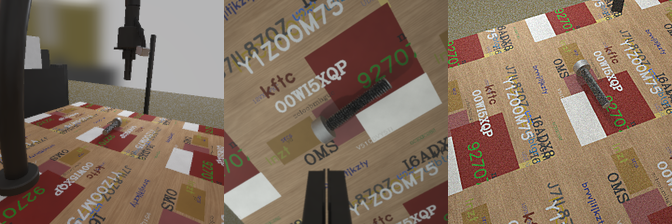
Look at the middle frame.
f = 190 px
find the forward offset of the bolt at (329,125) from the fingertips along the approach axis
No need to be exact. 0.17m
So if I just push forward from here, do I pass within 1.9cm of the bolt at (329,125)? no
